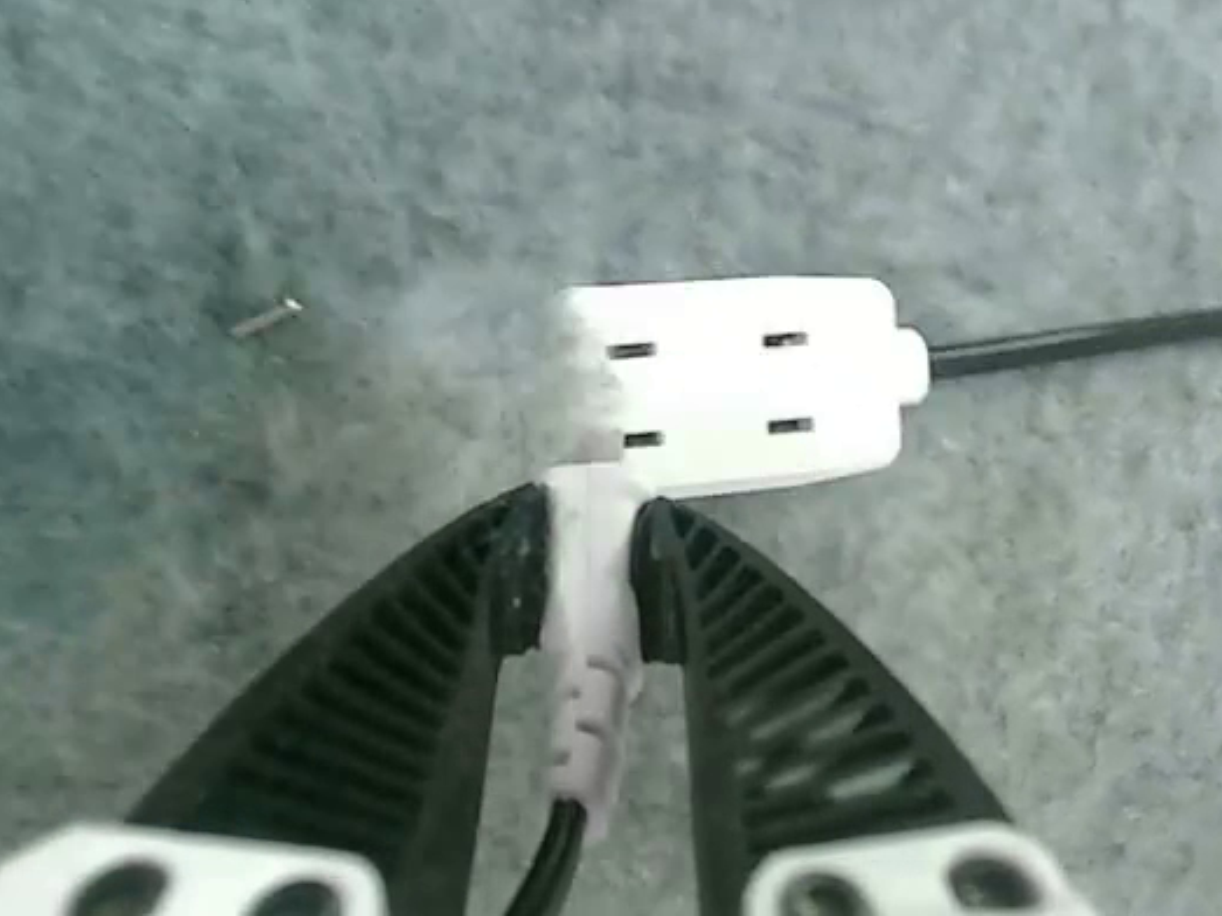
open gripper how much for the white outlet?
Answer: ~3.1 cm
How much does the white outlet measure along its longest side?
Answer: ~4.9 cm
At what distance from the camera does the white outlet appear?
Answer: ~14.7 cm
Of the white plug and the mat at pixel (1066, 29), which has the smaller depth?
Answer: the white plug
